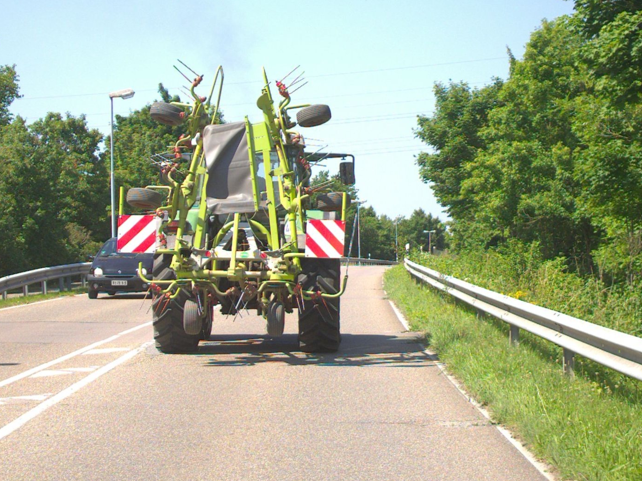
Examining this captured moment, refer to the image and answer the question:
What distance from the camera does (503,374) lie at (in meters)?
14.7

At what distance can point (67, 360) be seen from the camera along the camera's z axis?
18.2 m

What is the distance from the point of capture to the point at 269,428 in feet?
39.8

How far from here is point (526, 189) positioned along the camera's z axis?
49.6 metres

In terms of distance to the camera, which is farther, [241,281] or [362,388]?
[241,281]

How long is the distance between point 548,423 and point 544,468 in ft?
3.89

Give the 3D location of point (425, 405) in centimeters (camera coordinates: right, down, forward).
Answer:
(91, 143, 1380)

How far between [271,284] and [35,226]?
42.8 m

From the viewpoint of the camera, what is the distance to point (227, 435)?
1160cm

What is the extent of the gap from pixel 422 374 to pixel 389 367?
815 millimetres

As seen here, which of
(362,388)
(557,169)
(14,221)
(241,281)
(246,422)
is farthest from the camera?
(14,221)

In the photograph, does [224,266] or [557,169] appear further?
[557,169]

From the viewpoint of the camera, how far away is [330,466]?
10.2m

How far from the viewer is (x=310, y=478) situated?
9.63 meters

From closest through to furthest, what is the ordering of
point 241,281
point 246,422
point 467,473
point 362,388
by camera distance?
point 467,473
point 246,422
point 362,388
point 241,281

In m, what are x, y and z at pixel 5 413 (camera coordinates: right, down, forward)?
(-2.61, 1.42, 13.05)

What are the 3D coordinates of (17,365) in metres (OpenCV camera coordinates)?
(-3.39, 1.39, 17.64)

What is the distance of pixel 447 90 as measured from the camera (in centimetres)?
6363

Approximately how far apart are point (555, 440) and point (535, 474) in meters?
0.60

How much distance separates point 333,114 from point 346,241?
183cm

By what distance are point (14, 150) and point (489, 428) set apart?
45285 millimetres

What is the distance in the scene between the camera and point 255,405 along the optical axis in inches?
539

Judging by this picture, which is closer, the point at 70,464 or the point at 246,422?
the point at 70,464
